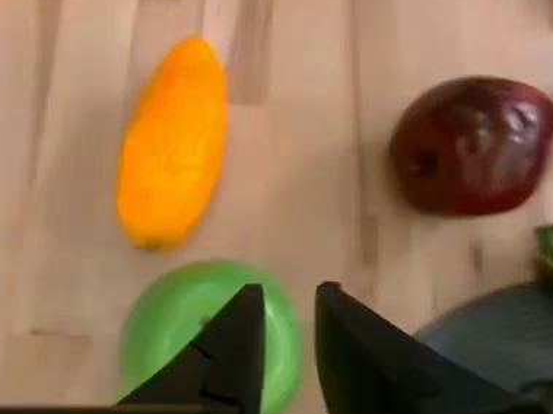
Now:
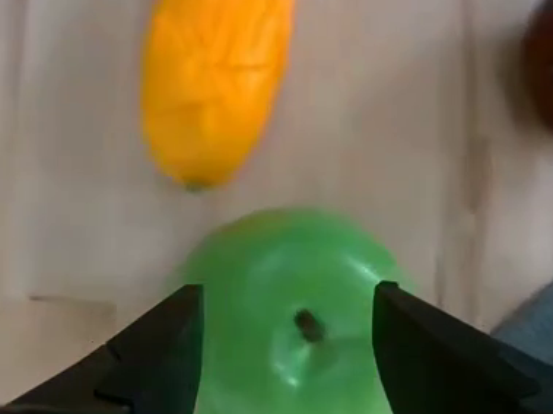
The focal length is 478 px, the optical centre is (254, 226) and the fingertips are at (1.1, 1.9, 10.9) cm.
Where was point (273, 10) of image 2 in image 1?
[206, 130]
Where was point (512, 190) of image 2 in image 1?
[394, 255]
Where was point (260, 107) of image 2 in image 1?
[197, 195]
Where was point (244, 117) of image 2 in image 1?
[184, 202]
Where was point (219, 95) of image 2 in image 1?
[166, 187]
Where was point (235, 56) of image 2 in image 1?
[178, 160]
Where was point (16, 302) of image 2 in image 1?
[20, 335]
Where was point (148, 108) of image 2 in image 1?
[120, 196]
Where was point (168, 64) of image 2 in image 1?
[133, 166]
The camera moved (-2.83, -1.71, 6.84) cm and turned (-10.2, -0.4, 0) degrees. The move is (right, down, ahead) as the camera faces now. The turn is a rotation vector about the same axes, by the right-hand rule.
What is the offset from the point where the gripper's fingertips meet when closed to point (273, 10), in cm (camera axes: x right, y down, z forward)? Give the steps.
Match in image 1: (206, 130)
Lens distortion: small
With the camera's turn undone = (206, 130) rotated by (10.2, 0.4, 0) degrees = (207, 37)
Shift in x = 207 - 273 = -66 px
Pixels from centre = 207 - 254 = -47 px
Depth = (focal length * move right - pixels from centre * move ahead) / shift = (478 * (-2.83) - (-47) * 6.84) / (-66) = (-1352.74 - (-321.48)) / (-66) = -1031.26 / (-66) = 15.6 cm
Right of the camera = (x - centre x) * depth / focal length = (273 - 254) * 15.6 / 478 = 0.6 cm
Down from the camera = (y - centre y) * depth / focal length = (10 - 226) * 15.6 / 478 = -7.0 cm
Offset = (right, down, depth) - fingertips = (0.6, -7.0, 15.6) - (1.1, 1.9, 10.9) = (-0.5, -8.9, 4.7) cm
If I closed now, would that point be between the fingertips? no
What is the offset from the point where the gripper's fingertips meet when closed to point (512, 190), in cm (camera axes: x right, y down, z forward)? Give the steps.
Match in image 1: (394, 255)
Lens distortion: small
With the camera's turn undone = (394, 255) rotated by (10.2, 0.4, 0) degrees = (398, 170)
Shift in x = 398 - 512 = -114 px
Pixels from centre = 398 - 254 = 144 px
Depth = (focal length * move right - pixels from centre * move ahead) / shift = (478 * (-2.83) - 144 * 6.84) / (-114) = (-1352.74 - 984.96) / (-114) = -2337.7 / (-114) = 20.5 cm
Right of the camera = (x - centre x) * depth / focal length = (512 - 254) * 20.5 / 478 = 11.1 cm
Down from the camera = (y - centre y) * depth / focal length = (190 - 226) * 20.5 / 478 = -1.5 cm
Offset = (right, down, depth) - fingertips = (11.1, -1.5, 20.5) - (1.1, 1.9, 10.9) = (10.0, -3.4, 9.6) cm
If I closed now, would that point be between the fingertips? no
